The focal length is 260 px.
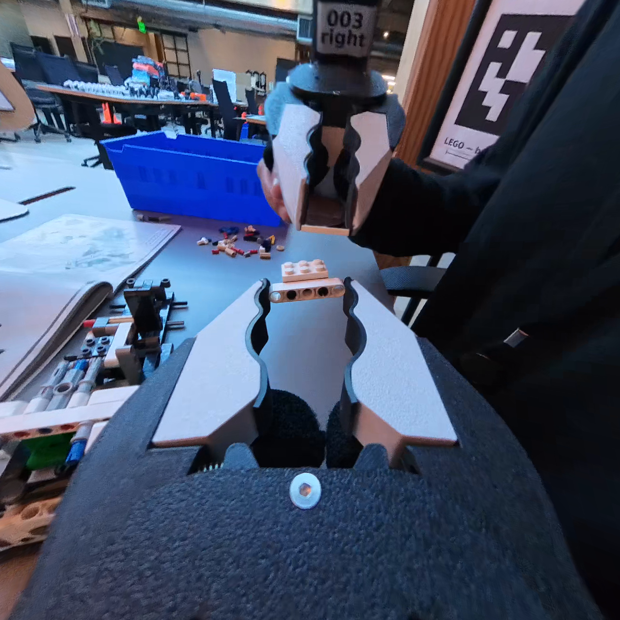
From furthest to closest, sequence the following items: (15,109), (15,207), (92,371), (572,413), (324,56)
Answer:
(15,207), (15,109), (324,56), (572,413), (92,371)

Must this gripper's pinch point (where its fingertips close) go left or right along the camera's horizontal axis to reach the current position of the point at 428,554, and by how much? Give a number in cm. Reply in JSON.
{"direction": "right", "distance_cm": 1.9}

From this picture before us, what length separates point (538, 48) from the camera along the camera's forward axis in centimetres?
41.0

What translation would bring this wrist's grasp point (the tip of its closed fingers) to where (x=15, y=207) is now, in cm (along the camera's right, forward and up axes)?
(-45.9, 25.3, 14.6)

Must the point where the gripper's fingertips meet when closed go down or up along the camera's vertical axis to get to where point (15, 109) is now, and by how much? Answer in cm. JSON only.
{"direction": "up", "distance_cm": 26.3}

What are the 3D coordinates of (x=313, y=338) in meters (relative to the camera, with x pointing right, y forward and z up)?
(0.003, 0.267, -0.029)

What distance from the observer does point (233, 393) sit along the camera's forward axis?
0.240ft

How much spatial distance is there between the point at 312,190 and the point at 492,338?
0.663 ft

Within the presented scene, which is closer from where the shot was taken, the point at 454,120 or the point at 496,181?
the point at 496,181

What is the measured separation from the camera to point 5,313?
0.712ft

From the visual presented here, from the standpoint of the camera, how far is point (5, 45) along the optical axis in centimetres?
444.6

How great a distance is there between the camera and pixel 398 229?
1.037 feet

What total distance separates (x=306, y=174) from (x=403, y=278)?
1.207 ft

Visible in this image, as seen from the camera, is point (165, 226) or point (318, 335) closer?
point (318, 335)

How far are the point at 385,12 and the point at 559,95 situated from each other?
7.168 m

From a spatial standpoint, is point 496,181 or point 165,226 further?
point 165,226

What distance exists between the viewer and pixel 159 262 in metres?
0.341

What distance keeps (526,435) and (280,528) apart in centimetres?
21.9

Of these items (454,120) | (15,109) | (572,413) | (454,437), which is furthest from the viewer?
(454,120)

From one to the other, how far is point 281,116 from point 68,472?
0.227m

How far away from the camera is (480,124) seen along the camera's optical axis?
1.630 ft

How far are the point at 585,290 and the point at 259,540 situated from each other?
231 mm

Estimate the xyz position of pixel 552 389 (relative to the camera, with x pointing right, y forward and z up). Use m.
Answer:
(0.164, 0.176, -0.054)

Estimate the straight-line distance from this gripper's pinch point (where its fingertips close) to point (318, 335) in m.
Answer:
0.127

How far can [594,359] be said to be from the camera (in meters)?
0.158

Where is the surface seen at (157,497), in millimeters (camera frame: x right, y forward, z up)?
(-29, 49, -35)

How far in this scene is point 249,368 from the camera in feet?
0.267
